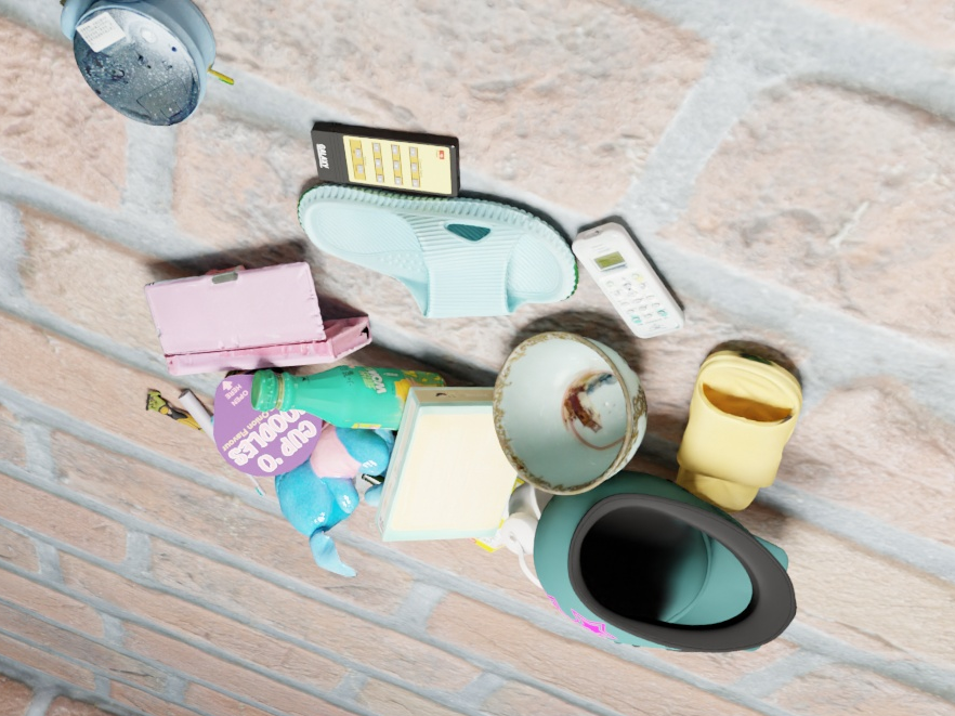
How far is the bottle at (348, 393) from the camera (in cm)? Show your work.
Edges: (253, 375), (443, 386)
True size across the view ≈ 20.6 cm
Apparent size = √((443 - 253)² + (386 - 375)²) = 190 px
Focal length ≈ 990 px
Depth = focal length × true size / apparent size = 990 × 20.6 / 190 = 107.3 cm
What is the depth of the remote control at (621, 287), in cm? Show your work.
Edges: (590, 228), (666, 334)
True size across the view ≈ 11.8 cm
Apparent size = √((666 - 590)² + (334 - 228)²) = 130 px
Depth = focal length × true size / apparent size = 990 × 11.8 / 130 = 89.9 cm
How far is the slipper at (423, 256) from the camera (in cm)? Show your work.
Edges: (312, 244), (577, 270)
True size across the view ≈ 24.9 cm
Apparent size = √((577 - 312)² + (270 - 244)²) = 266 px
Depth = focal length × true size / apparent size = 990 × 24.9 / 266 = 92.7 cm
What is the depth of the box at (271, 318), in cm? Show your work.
Edges: (158, 334), (368, 317)
True size across the view ≈ 23.2 cm
Apparent size = √((368 - 158)² + (334 - 317)²) = 211 px
Depth = focal length × true size / apparent size = 990 × 23.2 / 211 = 108.9 cm
